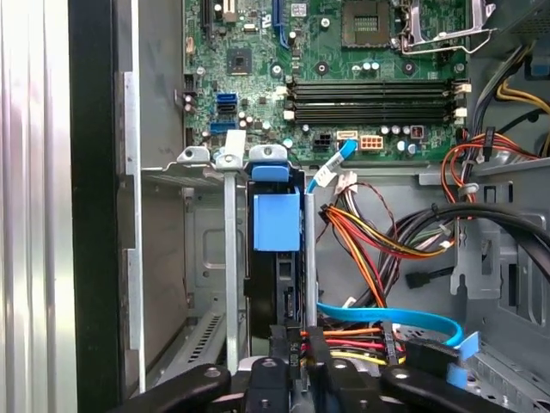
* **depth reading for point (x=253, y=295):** 0.16 m
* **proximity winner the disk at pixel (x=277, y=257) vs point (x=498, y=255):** the disk at pixel (x=277, y=257)
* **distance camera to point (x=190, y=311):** 0.31 m
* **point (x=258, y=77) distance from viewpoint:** 0.30 m
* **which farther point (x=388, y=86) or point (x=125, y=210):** point (x=388, y=86)
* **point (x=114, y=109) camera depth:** 0.14 m
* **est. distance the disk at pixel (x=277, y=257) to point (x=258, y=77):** 0.19 m
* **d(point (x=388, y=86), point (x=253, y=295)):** 0.22 m
